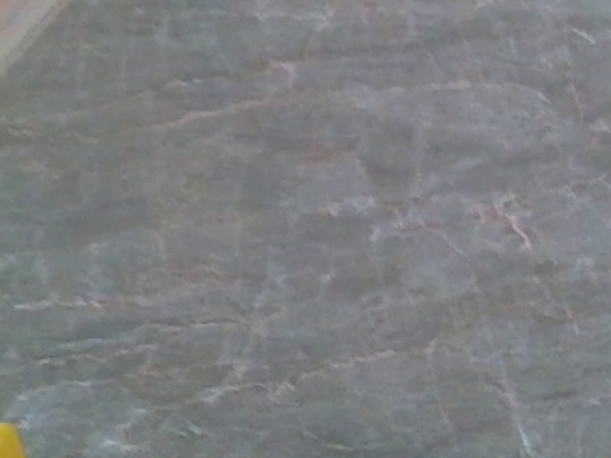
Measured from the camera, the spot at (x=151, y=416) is 0.213 meters away.
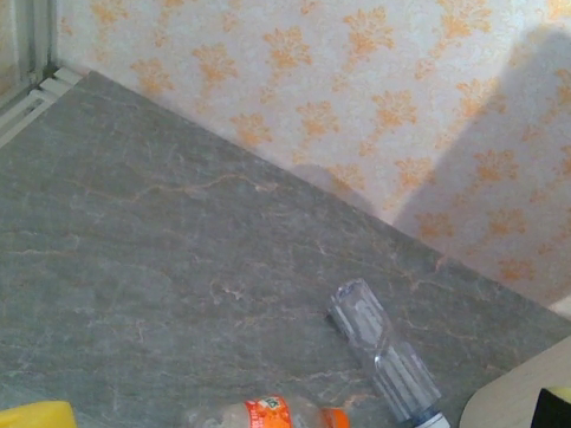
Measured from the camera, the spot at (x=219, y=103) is 0.613 meters away.
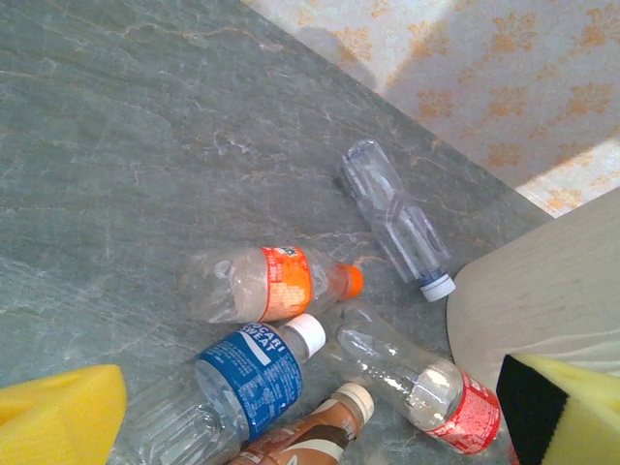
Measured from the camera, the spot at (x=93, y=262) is 0.272 meters away.
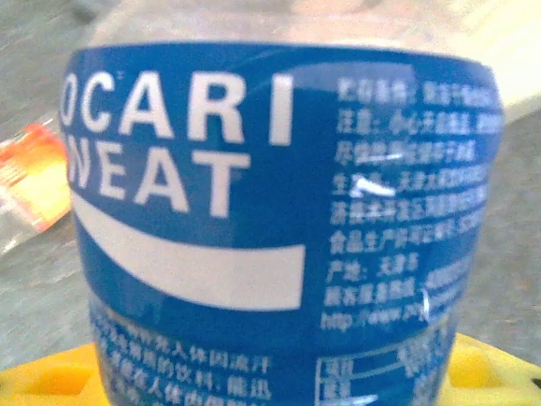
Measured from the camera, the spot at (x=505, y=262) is 0.375 meters away.
